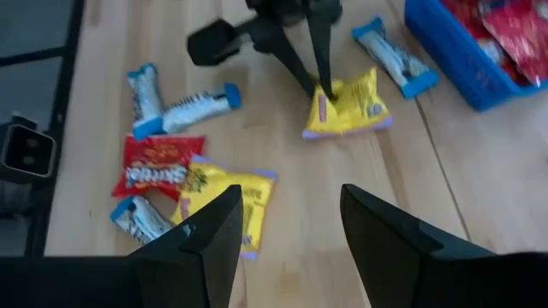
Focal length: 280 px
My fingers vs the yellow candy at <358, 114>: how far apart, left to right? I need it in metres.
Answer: right: 0.063
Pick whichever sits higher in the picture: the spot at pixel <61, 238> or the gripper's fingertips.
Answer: The gripper's fingertips.
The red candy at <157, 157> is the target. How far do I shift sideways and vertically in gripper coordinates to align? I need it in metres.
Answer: left: 0.118, then down: 0.041
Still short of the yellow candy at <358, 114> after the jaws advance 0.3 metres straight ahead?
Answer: No.
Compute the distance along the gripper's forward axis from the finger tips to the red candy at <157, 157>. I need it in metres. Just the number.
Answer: 0.145
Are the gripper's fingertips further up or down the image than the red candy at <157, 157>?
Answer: Down.
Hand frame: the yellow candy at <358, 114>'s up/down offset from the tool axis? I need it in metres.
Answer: up: 0.002
